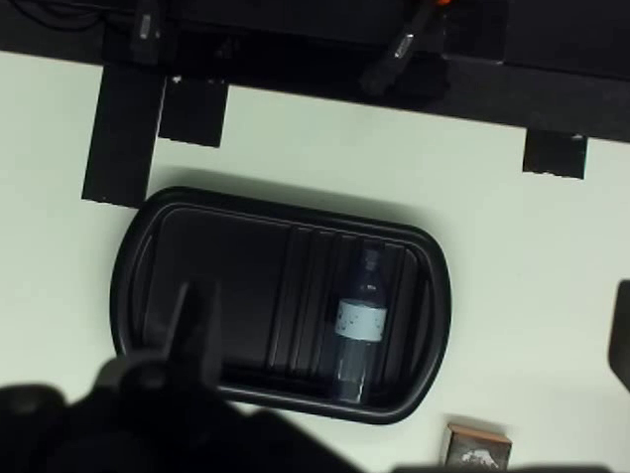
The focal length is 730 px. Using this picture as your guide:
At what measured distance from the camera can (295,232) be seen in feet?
1.891

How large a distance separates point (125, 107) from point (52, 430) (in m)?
0.498

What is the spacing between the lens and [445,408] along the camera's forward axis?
60.1 cm

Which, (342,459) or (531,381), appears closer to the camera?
(342,459)

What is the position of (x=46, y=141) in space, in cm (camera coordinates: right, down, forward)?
(-21.5, -7.6, 56.8)

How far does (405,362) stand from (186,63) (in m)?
0.298

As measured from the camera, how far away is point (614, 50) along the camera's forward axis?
1.947ft

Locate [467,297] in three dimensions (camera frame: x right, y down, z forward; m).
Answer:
(0.121, 0.049, 0.594)

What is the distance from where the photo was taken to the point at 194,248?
57.3 centimetres

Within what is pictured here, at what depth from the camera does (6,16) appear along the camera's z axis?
1328mm

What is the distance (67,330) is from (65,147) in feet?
0.481

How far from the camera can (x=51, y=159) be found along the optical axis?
1.865 ft

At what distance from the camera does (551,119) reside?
4.555 ft

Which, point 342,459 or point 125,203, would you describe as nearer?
point 342,459

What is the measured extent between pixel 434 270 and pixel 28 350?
32.7cm

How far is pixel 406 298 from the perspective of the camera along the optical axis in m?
0.578

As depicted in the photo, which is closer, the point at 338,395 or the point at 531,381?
the point at 338,395
